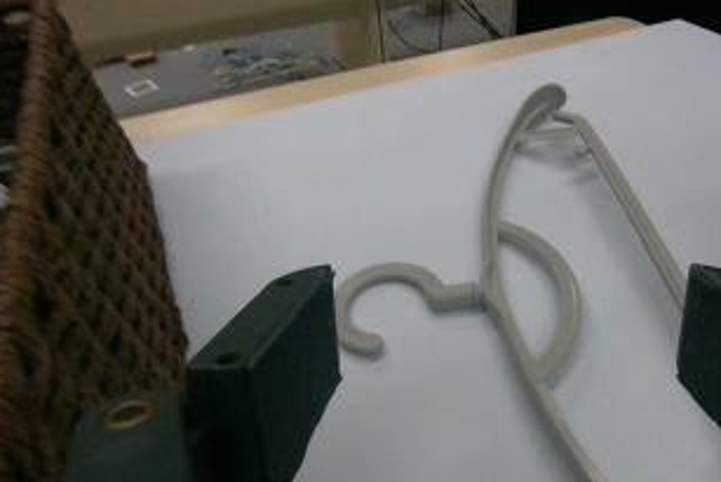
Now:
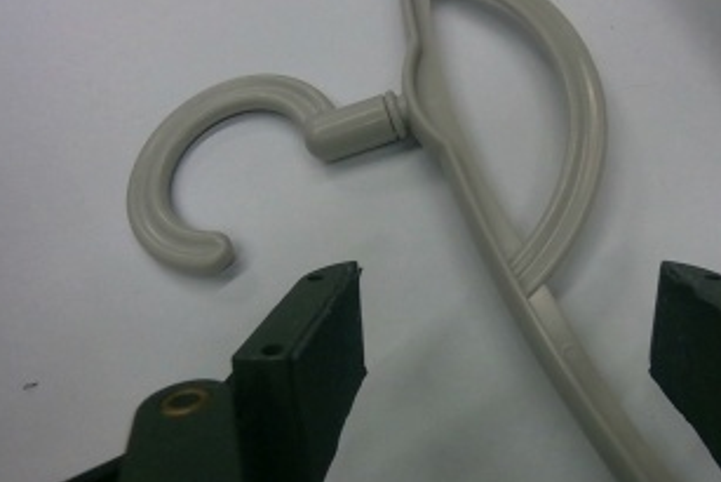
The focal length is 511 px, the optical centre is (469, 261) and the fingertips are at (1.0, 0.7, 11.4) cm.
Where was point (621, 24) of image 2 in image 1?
[595, 268]
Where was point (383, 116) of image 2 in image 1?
[469, 292]
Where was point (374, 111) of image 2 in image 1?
[464, 289]
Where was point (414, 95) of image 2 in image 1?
[486, 284]
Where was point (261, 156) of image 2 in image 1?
[400, 304]
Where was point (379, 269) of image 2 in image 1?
[457, 367]
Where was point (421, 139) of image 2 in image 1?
[487, 306]
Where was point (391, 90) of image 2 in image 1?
[474, 280]
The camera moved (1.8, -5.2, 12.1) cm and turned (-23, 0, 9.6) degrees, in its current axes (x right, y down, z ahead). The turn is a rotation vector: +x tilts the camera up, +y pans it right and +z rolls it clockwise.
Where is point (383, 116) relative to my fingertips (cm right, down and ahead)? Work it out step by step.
Match in image 1: (469, 292)
Lens distortion: small
With the camera's turn undone = (469, 292) rotated by (23, 0, -9.6) degrees = (456, 80)
Parallax in x = 456 − 383 = 73 px
Pixels from centre = 456 − 469 = -13 px
Depth = (focal length × move right − pixels from centre × move ahead) / parallax = (511 × 1.8 − (-13) × 12.1) / 73 = (919.8 − (-157.3)) / 73 = 1077.1 / 73 = 14.8 cm
Right of the camera = (x − centre x) × depth / focal length = (383 − 469) × 14.8 / 511 = -2.5 cm
Down from the camera = (y − centre y) × depth / focal length = (116 − 261) × 14.8 / 511 = -4.2 cm
From the fingertips = (right, down, depth) − fingertips = (-2.5, -4.2, 14.8) − (1.0, 0.7, 11.4) = (-3.5, -4.9, 3.4) cm
Is that point where the fingertips would close? no
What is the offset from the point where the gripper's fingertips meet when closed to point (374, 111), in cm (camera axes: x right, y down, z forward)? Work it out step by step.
Match in image 1: (464, 289)
Lens distortion: small
With the camera's turn undone = (464, 289) rotated by (23, 0, -9.6) degrees = (451, 78)
Parallax in x = 451 − 374 = 77 px
Pixels from centre = 451 − 469 = -18 px
Depth = (focal length × move right − pixels from centre × move ahead) / parallax = (511 × 1.8 − (-18) × 12.1) / 77 = (919.8 − (-217.8)) / 77 = 1137.6 / 77 = 14.8 cm
Right of the camera = (x − centre x) × depth / focal length = (374 − 469) × 14.8 / 511 = -2.8 cm
Down from the camera = (y − centre y) × depth / focal length = (111 − 261) × 14.8 / 511 = -4.3 cm
From the fingertips = (right, down, depth) − fingertips = (-2.8, -4.3, 14.8) − (1.0, 0.7, 11.4) = (-3.8, -5.0, 3.4) cm
Is that point where the fingertips would close? no
